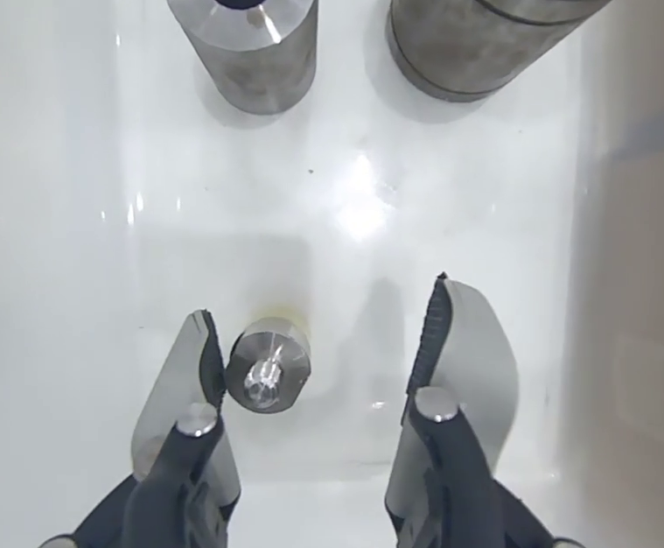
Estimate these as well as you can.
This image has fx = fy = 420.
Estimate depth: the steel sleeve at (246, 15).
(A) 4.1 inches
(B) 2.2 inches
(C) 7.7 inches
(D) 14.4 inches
A
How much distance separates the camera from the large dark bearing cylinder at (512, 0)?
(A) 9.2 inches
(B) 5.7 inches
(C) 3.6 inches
C
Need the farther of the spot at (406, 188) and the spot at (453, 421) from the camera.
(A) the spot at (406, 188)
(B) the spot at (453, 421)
A
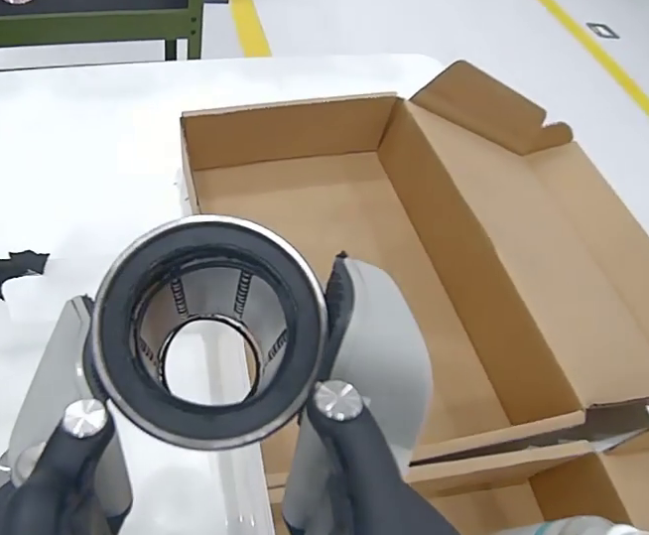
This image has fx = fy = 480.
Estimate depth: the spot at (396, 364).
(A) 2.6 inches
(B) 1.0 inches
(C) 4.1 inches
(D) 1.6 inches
C
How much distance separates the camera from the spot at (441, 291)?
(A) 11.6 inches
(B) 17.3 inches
B
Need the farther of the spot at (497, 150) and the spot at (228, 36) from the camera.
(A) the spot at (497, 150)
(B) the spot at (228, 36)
B
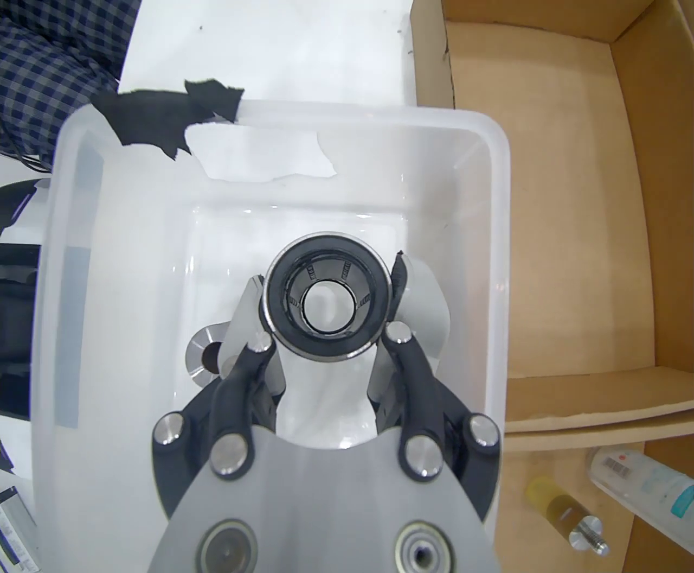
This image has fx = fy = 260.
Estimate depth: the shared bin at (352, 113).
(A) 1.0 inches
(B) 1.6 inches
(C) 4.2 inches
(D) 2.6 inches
C
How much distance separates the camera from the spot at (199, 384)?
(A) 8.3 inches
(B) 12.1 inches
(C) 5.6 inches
C
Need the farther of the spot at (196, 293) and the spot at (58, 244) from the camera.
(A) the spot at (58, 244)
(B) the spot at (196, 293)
B
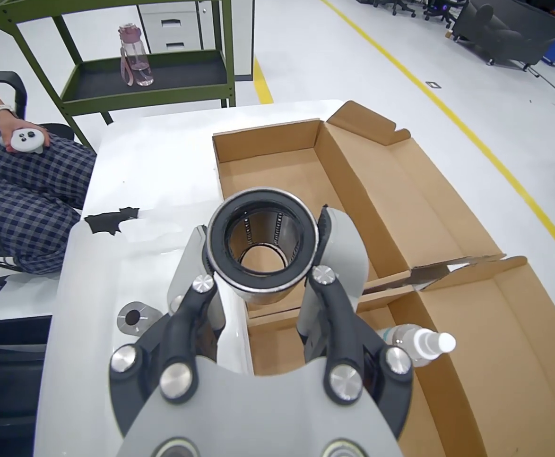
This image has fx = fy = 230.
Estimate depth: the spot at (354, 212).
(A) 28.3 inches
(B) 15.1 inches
B
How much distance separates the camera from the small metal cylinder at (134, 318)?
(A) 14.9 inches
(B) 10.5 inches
B
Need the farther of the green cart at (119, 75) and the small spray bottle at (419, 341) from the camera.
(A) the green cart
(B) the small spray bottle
A
